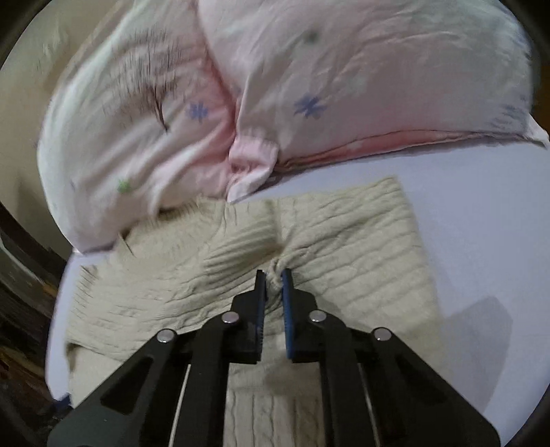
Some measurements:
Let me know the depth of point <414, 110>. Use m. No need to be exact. Point <414, 110> sits about 0.12 m away.
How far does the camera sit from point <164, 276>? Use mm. It's roughly 180 mm from the lens.
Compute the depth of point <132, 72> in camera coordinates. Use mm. It's roughly 136 mm from the lens.
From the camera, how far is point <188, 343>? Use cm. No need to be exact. Depth: 7 cm.
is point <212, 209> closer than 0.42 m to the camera Yes.
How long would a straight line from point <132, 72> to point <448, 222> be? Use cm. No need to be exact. The distance is about 32 cm.
